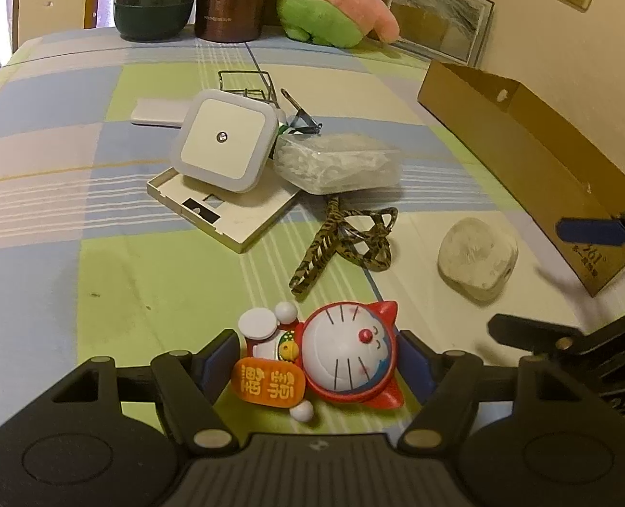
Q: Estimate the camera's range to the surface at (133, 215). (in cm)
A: About 21.6 centimetres
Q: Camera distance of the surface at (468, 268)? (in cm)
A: About 21.6 centimetres
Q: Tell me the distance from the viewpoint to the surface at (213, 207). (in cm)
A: About 23.6 centimetres
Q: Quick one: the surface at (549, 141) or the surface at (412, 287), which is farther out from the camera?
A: The surface at (549, 141)
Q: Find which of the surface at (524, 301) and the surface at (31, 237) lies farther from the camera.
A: The surface at (524, 301)
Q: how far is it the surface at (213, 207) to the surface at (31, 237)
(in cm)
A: About 13.1 centimetres
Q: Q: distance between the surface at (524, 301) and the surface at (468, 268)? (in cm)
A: About 7.2 centimetres
